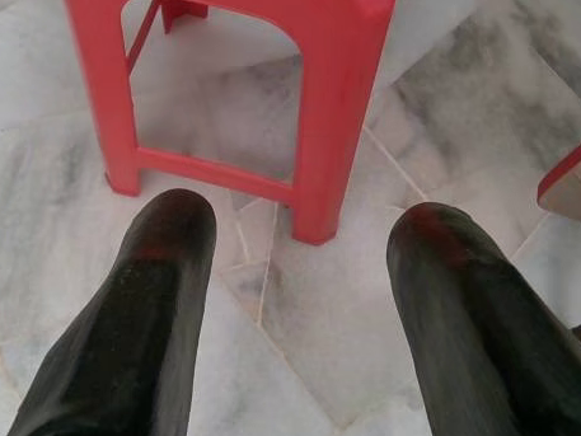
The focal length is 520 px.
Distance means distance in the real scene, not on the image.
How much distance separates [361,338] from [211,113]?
1.326 ft

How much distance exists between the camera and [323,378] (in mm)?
673

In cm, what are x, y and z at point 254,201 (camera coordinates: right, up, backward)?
(-5.2, 2.4, -75.6)

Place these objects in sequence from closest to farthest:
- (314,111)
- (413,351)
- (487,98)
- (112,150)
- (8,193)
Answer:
(413,351) < (314,111) < (112,150) < (8,193) < (487,98)

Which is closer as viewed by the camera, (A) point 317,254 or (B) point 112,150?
(B) point 112,150

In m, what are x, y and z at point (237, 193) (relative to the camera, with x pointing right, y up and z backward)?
(-0.078, 0.035, -0.758)

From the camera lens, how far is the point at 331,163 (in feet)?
1.807

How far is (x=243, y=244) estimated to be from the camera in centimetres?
73.0

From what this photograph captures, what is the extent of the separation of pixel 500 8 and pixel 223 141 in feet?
1.812

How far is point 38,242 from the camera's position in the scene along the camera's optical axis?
2.313ft

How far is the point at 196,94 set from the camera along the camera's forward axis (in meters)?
0.820

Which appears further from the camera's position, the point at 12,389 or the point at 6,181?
the point at 6,181

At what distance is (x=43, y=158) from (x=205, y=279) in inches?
29.45

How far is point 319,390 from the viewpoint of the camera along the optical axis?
0.666 meters

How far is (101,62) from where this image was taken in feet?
1.592

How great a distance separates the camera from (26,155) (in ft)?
2.465

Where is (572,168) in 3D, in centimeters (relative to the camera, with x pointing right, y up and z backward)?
(24.3, 4.3, -45.8)

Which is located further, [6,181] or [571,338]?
[6,181]

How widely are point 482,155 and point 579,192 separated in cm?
35.2

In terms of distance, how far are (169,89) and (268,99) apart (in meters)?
0.158

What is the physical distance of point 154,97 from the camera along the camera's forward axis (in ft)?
2.658

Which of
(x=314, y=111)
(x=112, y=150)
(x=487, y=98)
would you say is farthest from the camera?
(x=487, y=98)

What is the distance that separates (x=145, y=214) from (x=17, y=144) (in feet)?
2.533
